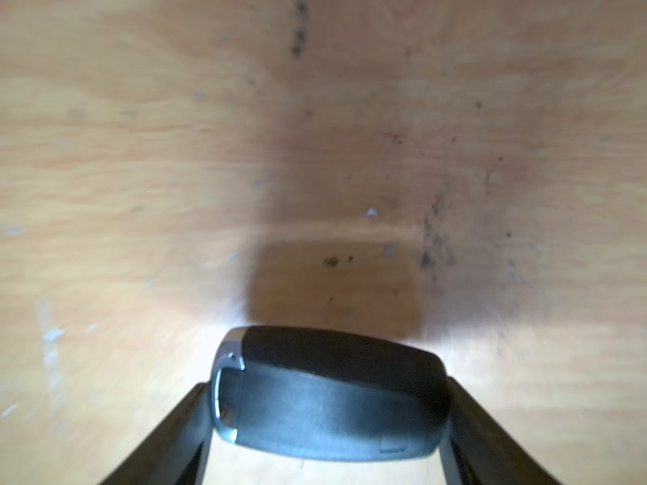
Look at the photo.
Q1. Which is nearer in depth, pixel (607, 344) or the car key seen at (330, 394)?
A1. the car key seen at (330, 394)

Q2. If I'm looking through this camera, how far away is pixel (323, 34)?
A2. around 8.2 centimeters

Q3. Could you estimate how far pixel (371, 395) is from the camera?
A3. around 7.7 centimeters

Q4. How far away from the viewer does pixel (97, 55) sit?
A4. around 8.7 centimeters

